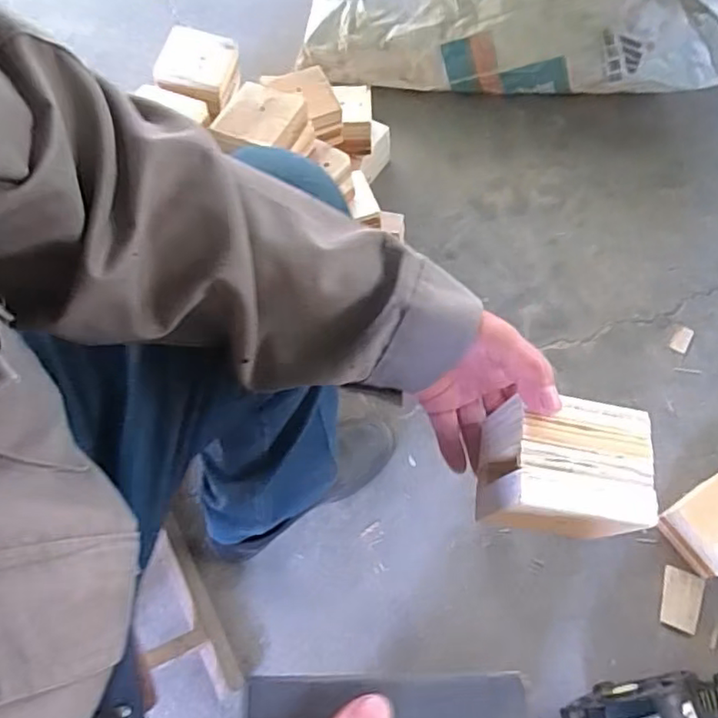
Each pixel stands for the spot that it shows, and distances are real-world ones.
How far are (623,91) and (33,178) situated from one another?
3.965 ft

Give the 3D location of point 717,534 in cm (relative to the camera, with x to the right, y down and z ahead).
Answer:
(43.7, 21.4, 72.2)

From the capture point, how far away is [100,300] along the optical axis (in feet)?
1.101

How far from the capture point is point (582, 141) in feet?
3.759

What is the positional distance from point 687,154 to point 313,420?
95.1cm

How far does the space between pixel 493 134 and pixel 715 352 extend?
0.578m

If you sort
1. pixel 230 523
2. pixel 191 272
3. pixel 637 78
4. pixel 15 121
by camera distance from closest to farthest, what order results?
pixel 15 121 < pixel 191 272 < pixel 230 523 < pixel 637 78

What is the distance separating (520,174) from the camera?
110.6 centimetres

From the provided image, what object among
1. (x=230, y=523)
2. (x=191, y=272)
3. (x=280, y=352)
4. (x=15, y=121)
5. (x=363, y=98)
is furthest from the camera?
(x=363, y=98)

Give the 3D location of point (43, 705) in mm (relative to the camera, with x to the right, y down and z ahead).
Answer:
(-127, 140, 251)

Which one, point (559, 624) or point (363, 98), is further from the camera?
point (363, 98)

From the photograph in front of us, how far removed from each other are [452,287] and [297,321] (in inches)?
4.37

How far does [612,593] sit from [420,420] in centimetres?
33.4

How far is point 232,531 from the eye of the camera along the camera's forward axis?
71.0 centimetres

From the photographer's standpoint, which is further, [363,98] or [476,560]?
[363,98]

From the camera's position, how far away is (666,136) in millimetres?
1140

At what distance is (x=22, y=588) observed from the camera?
260mm

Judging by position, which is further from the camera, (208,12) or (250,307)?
(208,12)

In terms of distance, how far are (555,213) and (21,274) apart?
92.1 centimetres

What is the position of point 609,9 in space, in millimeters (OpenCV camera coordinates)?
(466, -649, 1080)

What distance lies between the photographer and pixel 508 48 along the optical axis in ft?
3.702

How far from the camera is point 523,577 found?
2.528 ft

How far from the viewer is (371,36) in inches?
45.35
